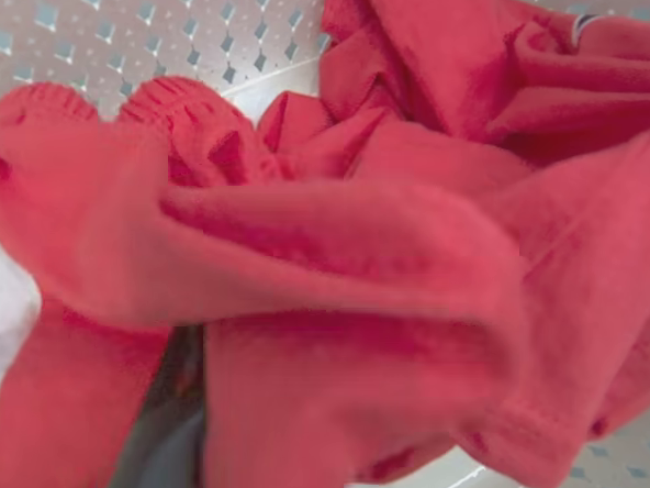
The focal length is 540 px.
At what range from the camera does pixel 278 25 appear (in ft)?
0.59

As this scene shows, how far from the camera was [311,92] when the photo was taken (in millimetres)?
206

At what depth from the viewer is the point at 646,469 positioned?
0.638 feet

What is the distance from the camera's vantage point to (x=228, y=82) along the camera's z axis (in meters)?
0.19

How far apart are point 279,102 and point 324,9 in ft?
0.11

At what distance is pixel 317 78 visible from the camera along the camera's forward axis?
0.20m

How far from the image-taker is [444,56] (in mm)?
168

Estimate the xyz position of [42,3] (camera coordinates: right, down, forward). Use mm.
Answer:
(-63, -54, 115)

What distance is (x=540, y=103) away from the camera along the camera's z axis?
5.90 inches

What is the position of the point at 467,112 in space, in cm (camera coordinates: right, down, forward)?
(4.0, -3.8, 16.6)

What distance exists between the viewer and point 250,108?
20.1 centimetres

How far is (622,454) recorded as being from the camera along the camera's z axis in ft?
0.67

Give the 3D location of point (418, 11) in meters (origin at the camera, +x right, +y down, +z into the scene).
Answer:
(0.027, -0.069, 0.170)
